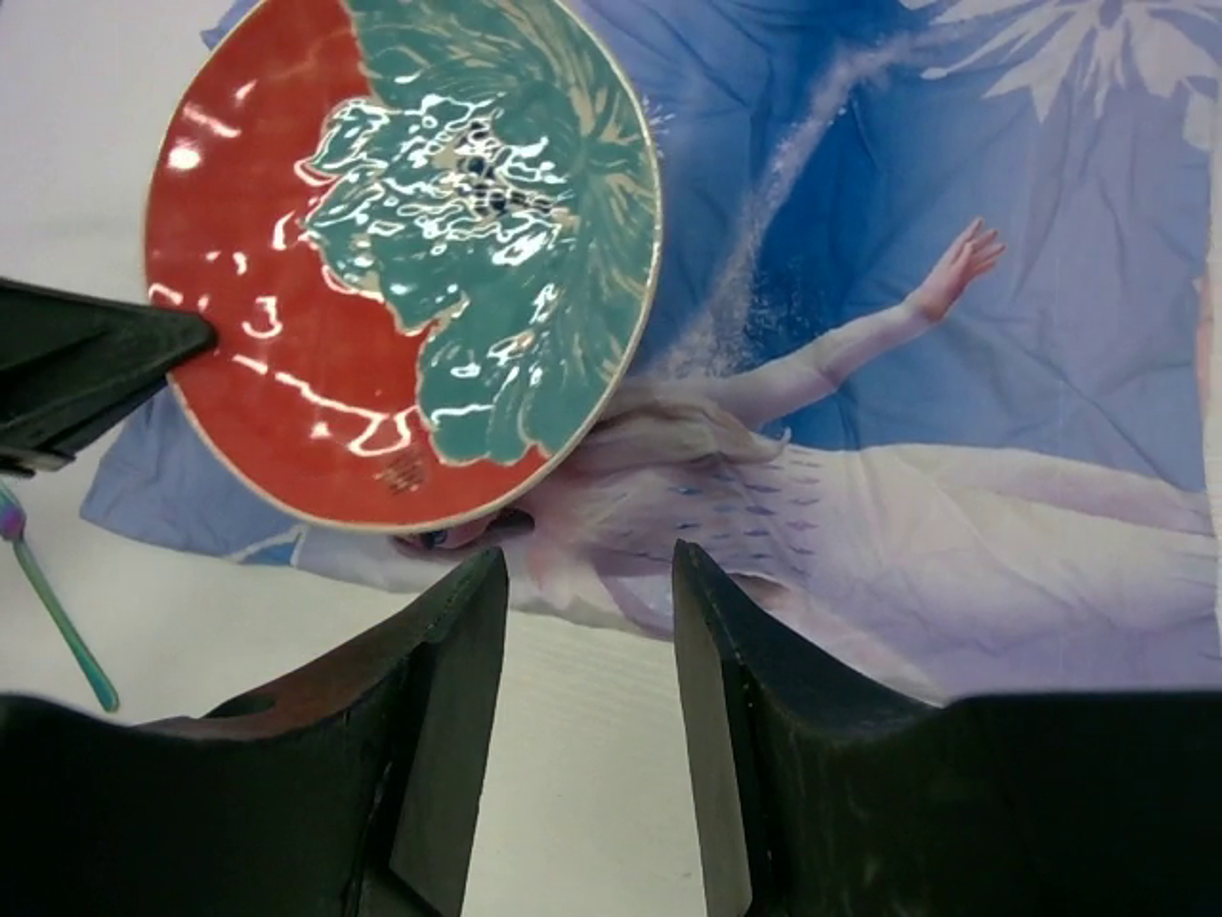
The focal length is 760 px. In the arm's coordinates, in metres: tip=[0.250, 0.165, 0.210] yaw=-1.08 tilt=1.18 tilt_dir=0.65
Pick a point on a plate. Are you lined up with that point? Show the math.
Plate: at (411, 251)
Where the gripper would land if lowered straight down: (758, 620)
Error right in the image ~ -0.105 m
Error up in the image ~ 0.136 m
Image right, in the arm's axes = (cos(yaw), sin(yaw)) = (cos(-1.08), sin(-1.08)) = (0.471, -0.882)
Image up, in the arm's axes = (-sin(yaw), cos(yaw)) = (0.882, 0.471)
Move = error right * image right + error up * image up = -0.105 * (0.471, -0.882) + 0.136 * (0.882, 0.471) = (0.070, 0.157) m
New position = tip + move = (0.250, 0.165) + (0.070, 0.157) = (0.320, 0.322) m
Length of the move = sqrt(0.070**2 + 0.157**2) = 0.172 m
Lined up (within 0.02 m)? 0.172 >= 0.02, so no
